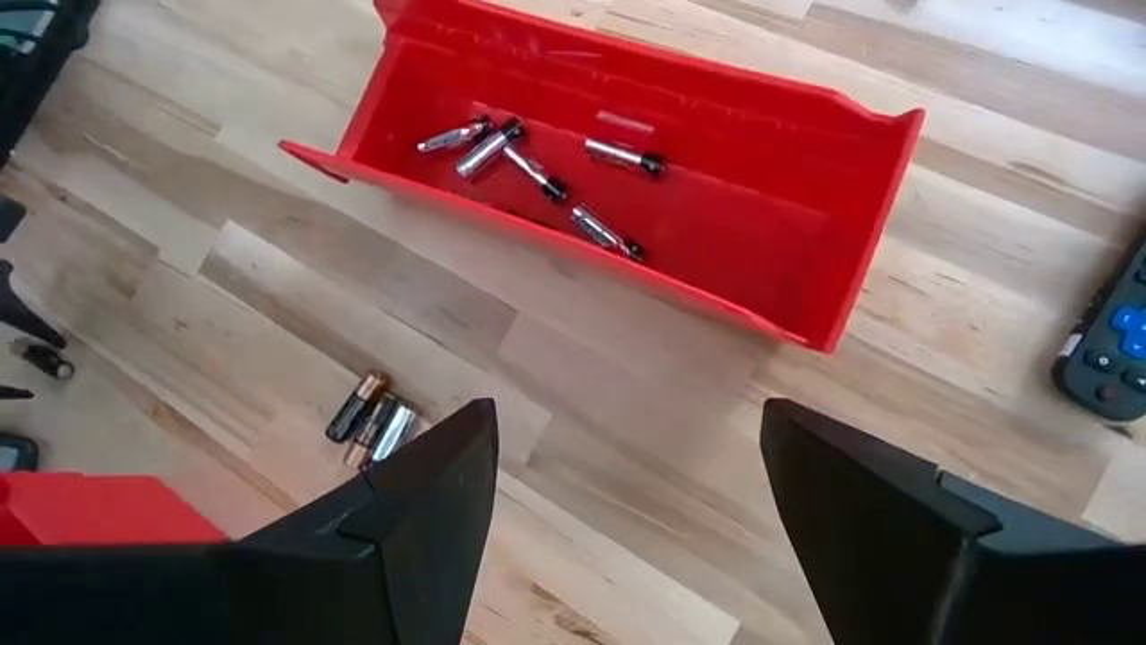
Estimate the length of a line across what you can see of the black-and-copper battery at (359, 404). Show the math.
Real size ≈ 5.0 cm
Endpoints: (334, 440), (382, 372)
Size in pixels = √((382 - 334)² + (440 - 372)²) = 83 px
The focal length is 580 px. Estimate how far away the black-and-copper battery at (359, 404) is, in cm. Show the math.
Distance = focal length · real size / size in pixels = 580 · 5.0 / 83 = 34.9 cm
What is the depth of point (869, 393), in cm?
31.0
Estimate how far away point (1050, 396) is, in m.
0.292
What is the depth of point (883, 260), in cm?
32.0
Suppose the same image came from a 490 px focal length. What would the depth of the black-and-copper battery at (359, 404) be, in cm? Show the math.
Distance = focal length · real size / size in pixels = 490 · 5.0 / 83 = 29.5 cm
